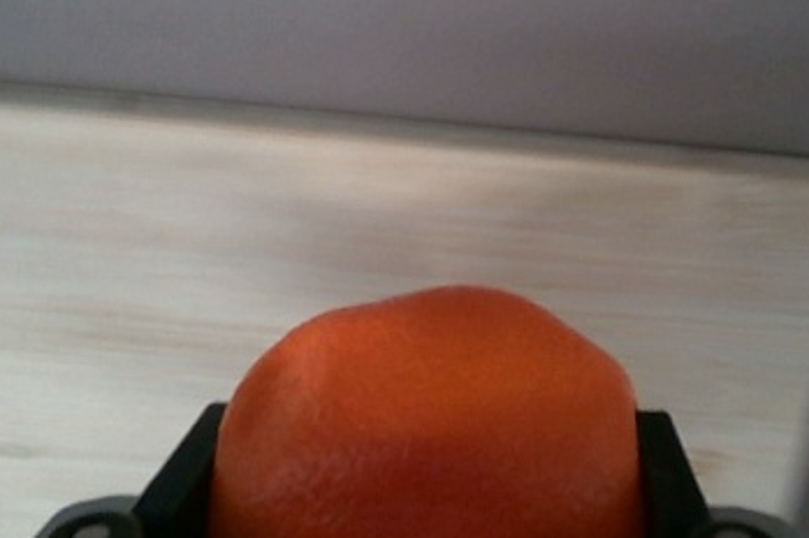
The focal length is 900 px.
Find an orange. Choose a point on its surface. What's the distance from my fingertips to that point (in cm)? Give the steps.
Where the fingertips would meet: at (437, 477), depth ≈ 16.4 cm
Orange: at (427, 481), depth ≈ 11.9 cm
Forward = object depth − fingertip depth = 11.9 − 16.4 = -4.5 cm
Right of the fingertips ≈ 0.2 cm
Down from the fingertips ≈ -1.7 cm
Straight-line distance = √(forward² + right² + down²) = √((-4.5)² + 0.2² + (-1.7)²) = 4.8 cm
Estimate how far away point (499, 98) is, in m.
0.226
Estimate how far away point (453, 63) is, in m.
0.223
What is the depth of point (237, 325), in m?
0.238
